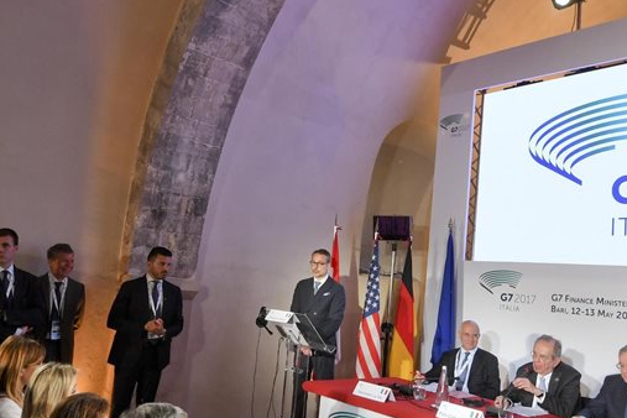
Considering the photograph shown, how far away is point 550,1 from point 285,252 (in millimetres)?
3932

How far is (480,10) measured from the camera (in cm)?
721

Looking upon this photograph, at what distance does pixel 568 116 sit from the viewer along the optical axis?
5479mm

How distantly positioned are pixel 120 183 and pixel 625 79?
168 inches

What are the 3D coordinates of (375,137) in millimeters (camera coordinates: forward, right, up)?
(7305, 689, 775)

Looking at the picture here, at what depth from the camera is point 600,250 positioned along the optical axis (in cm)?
516

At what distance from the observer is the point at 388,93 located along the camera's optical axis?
7197 mm

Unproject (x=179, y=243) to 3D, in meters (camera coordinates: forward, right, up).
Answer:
(6.04, -1.18, -0.30)

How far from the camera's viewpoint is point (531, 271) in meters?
5.60

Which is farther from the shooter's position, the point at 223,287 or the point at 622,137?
the point at 223,287

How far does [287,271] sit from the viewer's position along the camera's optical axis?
681 centimetres

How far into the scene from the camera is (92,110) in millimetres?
5685

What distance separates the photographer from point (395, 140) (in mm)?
7890

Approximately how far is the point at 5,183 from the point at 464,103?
4.04 meters

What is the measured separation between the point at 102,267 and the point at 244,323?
1474mm

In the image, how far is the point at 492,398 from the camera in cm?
498

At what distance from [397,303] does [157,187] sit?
10.5 feet

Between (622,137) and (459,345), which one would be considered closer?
(622,137)

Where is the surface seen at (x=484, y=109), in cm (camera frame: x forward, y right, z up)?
(619, 160, 93)

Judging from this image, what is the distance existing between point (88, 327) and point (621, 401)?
414 centimetres

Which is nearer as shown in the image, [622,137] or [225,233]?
[622,137]
